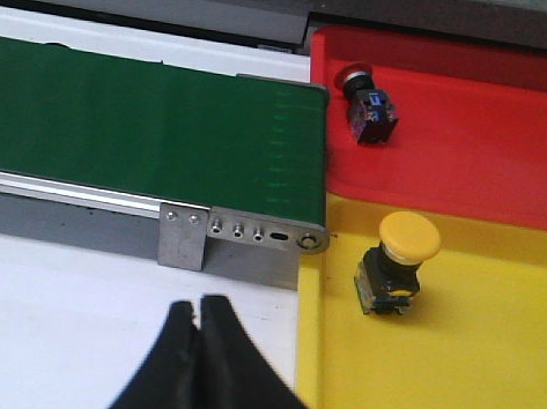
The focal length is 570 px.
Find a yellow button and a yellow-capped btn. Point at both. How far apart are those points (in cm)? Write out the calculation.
Yellow button: at (409, 236), depth ≈ 35.8 cm
Yellow-capped btn: at (386, 281), depth ≈ 37.9 cm
Difference across the image ≈ 3.3 cm
Depth difference = 37.9 - 35.8 = 2.1 cm
Distance = √(difference across the image² + depth difference²) = √(3.3² + 2.1²) = 3.9 cm
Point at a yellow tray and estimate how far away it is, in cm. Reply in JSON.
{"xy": [450, 388], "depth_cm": 37.1}
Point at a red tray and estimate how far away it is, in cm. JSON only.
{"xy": [477, 149], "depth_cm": 53.3}
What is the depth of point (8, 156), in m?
0.40
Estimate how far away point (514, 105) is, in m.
0.58
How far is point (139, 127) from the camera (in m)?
0.43
